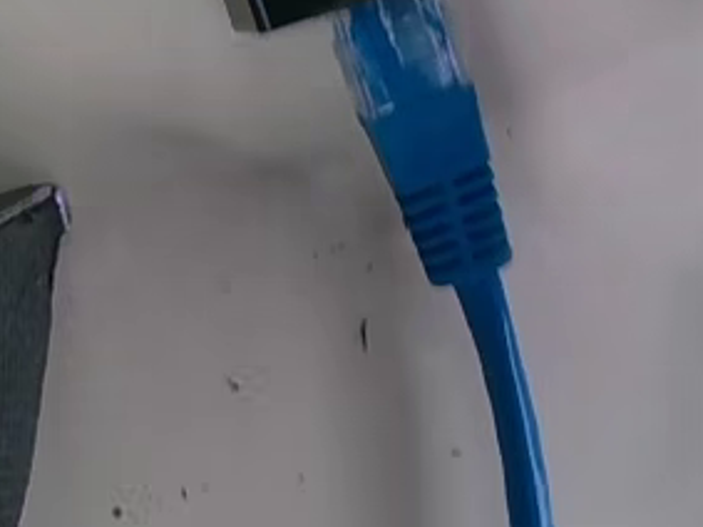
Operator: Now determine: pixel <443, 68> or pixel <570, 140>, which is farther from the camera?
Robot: pixel <570, 140>
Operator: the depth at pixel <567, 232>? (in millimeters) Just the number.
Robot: 117
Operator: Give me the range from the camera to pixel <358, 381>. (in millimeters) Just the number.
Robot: 112
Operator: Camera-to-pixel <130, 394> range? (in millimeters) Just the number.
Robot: 104
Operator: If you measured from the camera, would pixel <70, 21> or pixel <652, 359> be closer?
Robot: pixel <70, 21>
